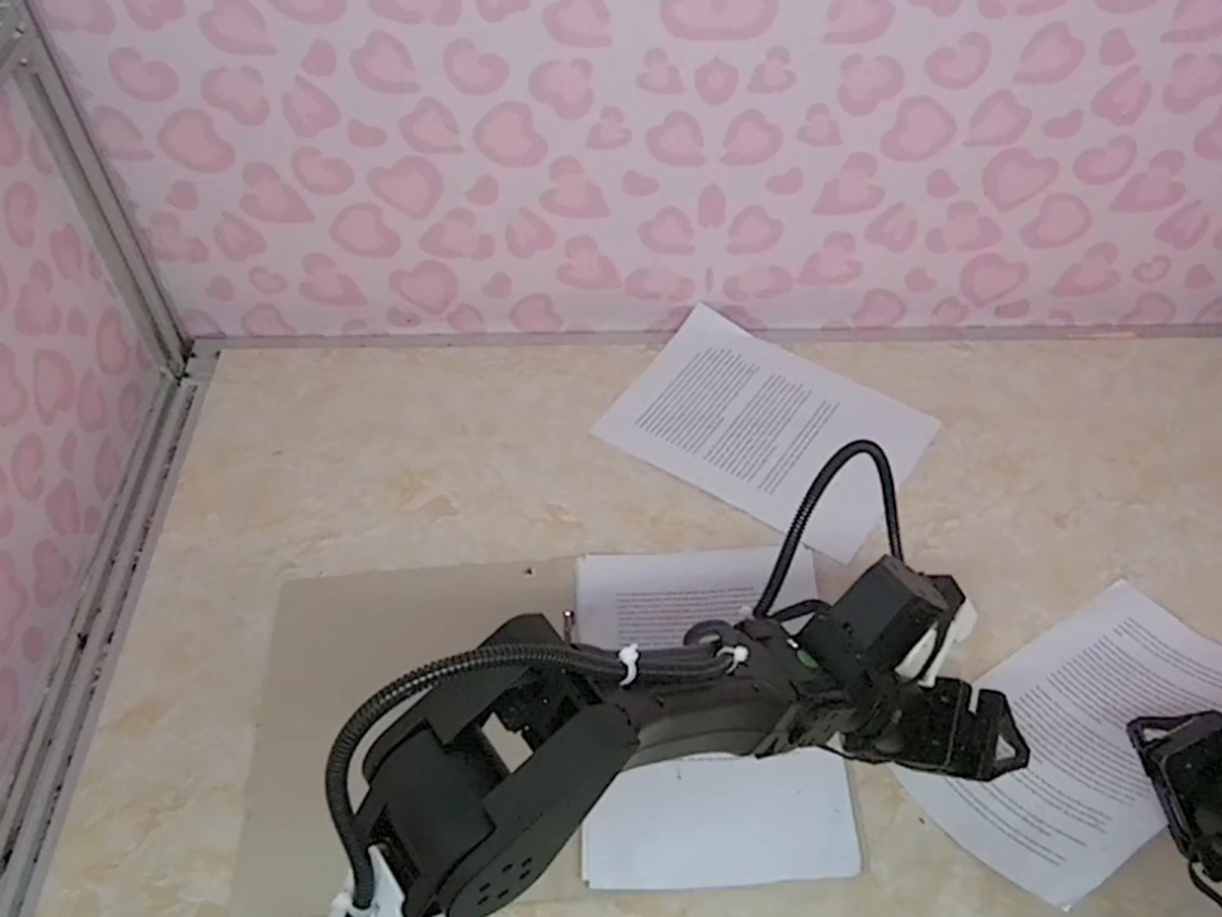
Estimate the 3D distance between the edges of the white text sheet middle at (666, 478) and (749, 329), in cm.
21.0
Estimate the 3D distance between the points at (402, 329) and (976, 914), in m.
0.821
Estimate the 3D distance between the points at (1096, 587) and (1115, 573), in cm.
2.3
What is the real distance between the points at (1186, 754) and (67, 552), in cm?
98.1
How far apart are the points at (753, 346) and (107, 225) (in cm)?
66.8
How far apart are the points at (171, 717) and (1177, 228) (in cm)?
107.3
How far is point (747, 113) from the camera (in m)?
1.063
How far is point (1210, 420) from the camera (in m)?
1.161
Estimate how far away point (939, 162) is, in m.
1.103
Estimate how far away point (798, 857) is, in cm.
86.5
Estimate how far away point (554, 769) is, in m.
0.532
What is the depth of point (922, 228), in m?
1.167
